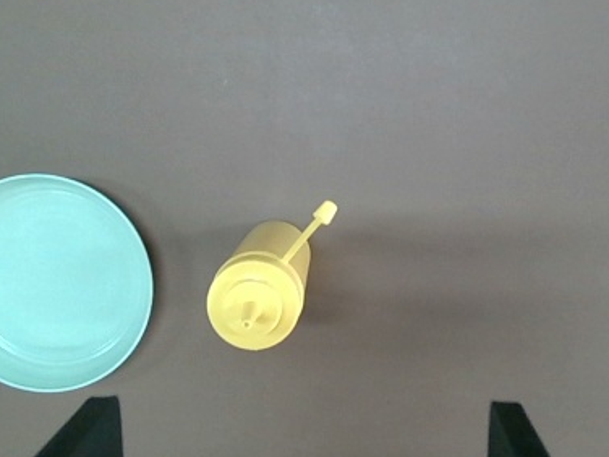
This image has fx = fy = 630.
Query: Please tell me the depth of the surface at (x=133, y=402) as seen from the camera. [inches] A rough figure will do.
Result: 24 inches
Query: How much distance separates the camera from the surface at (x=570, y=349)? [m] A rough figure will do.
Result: 0.57 meters
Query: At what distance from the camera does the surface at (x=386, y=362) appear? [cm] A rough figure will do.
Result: 59 centimeters
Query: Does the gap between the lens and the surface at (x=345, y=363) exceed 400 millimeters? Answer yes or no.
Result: yes
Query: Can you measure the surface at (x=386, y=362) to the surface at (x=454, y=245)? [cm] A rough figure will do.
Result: 13 centimeters
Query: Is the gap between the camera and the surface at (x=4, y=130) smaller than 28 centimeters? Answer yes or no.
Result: no
